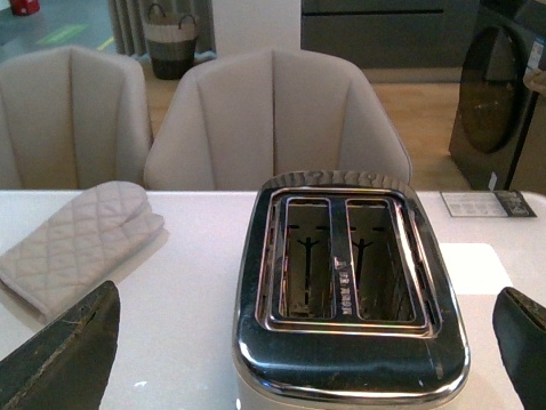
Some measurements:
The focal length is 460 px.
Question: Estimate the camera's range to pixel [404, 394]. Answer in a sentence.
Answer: In this image, the depth of pixel [404, 394] is roughly 25.6 centimeters.

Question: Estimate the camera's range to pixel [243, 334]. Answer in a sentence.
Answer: In this image, the depth of pixel [243, 334] is roughly 28.8 centimeters.

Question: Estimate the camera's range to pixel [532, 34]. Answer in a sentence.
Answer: In this image, the depth of pixel [532, 34] is roughly 163.5 centimeters.

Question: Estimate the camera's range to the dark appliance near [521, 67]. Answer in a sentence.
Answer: In this image, the depth of the dark appliance near [521, 67] is roughly 170.5 centimeters.

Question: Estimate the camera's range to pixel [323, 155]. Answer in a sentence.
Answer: In this image, the depth of pixel [323, 155] is roughly 91.3 centimeters.

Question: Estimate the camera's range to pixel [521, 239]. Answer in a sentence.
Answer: In this image, the depth of pixel [521, 239] is roughly 66.9 centimeters.

